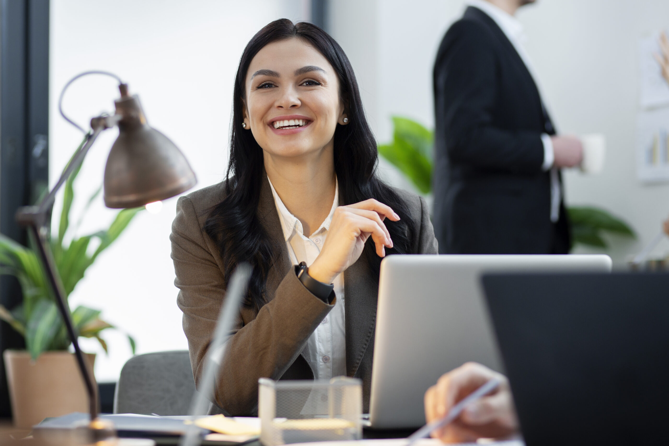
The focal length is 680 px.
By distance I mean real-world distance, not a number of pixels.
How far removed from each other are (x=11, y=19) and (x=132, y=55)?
564mm

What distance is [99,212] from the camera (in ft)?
10.9

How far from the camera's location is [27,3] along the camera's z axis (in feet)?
10.4

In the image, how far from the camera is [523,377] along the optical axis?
1.88 ft

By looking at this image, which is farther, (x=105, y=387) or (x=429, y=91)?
(x=429, y=91)

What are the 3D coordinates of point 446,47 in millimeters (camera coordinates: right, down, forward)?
(377, -591, 2305)

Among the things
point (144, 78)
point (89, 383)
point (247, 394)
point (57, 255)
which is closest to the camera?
point (89, 383)

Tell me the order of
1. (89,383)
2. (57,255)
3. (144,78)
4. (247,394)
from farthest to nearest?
(144,78) → (57,255) → (247,394) → (89,383)

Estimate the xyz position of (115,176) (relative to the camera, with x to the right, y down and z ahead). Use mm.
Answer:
(-260, -55, 812)

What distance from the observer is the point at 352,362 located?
1.41m

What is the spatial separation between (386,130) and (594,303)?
3470 mm

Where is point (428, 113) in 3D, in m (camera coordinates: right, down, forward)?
(0.56, -0.65, 4.06)

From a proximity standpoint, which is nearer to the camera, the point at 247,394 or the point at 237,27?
the point at 247,394

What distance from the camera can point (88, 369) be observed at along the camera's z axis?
2.49ft

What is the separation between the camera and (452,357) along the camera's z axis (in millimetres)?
900

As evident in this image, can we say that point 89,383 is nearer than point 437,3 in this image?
Yes

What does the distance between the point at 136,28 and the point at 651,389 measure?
3.35 meters

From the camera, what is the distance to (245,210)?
61.3 inches

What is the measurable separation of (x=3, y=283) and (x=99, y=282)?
42 cm

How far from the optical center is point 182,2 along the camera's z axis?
3.64 meters

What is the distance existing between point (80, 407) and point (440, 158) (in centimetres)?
175

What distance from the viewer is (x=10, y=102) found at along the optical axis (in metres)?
3.12

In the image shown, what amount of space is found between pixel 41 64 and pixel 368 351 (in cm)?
247
